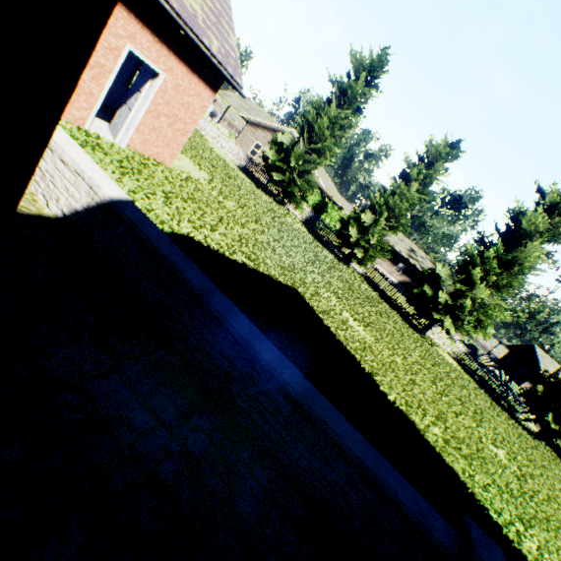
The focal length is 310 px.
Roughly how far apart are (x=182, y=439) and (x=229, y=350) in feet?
3.17

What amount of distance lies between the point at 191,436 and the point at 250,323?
1.24 m

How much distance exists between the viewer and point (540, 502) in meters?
8.91

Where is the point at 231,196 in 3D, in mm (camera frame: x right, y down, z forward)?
(-2101, -3609, 13814)

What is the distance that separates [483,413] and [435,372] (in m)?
3.24

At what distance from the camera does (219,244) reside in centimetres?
778

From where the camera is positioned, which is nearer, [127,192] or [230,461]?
[230,461]

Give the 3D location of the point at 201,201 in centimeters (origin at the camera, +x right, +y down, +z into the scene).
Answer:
(-238, -237, 963)

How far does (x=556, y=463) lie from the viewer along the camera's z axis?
58.5ft

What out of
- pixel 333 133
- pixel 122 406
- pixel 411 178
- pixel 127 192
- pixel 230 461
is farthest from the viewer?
pixel 333 133

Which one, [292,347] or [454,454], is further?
[454,454]

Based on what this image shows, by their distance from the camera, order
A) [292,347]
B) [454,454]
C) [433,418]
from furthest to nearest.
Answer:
[433,418]
[454,454]
[292,347]

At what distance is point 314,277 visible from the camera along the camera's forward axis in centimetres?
1232

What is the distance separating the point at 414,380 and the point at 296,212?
18701mm

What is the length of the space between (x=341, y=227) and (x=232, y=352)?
64.8 ft

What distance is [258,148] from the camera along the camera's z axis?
39.2m

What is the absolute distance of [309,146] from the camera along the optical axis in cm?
2393

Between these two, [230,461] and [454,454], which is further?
[454,454]

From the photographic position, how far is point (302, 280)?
10.6 meters

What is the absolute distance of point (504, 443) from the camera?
472 inches

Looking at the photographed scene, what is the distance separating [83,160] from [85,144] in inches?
142

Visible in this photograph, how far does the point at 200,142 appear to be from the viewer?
68.9ft

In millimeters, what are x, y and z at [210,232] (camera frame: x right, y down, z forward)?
(-1734, -1160, 7846)
